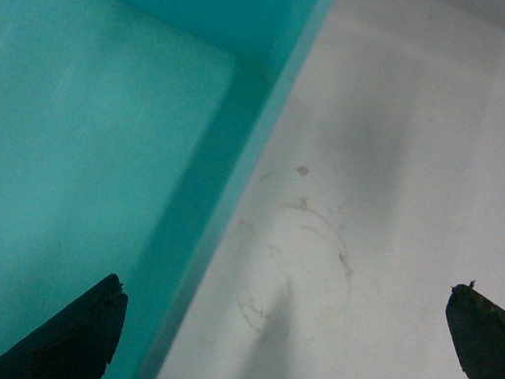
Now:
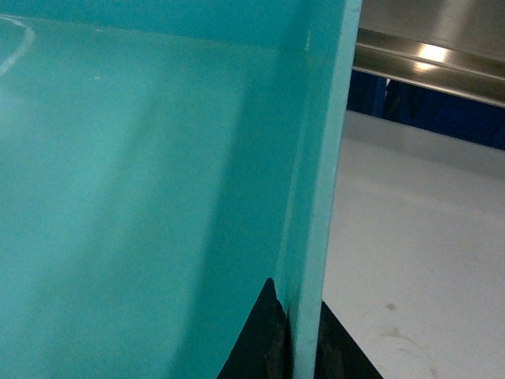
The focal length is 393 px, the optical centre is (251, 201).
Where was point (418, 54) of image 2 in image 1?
out of view
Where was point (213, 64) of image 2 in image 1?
out of view
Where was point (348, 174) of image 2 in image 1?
[381, 28]
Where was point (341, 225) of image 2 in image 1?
[365, 98]
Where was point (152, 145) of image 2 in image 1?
out of view
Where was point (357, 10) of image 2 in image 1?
moved
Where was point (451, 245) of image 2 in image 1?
[504, 142]
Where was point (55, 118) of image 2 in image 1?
out of view
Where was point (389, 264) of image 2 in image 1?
[422, 158]
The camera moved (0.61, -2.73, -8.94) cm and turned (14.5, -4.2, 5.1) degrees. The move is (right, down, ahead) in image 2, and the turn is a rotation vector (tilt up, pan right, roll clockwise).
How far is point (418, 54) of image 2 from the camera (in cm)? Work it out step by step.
Match in image 1: out of view, so can't triangulate
Depth ≈ 28.8 cm
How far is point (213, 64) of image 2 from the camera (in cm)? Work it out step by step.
Match in image 1: out of view, so can't triangulate
Depth ≈ 20.5 cm
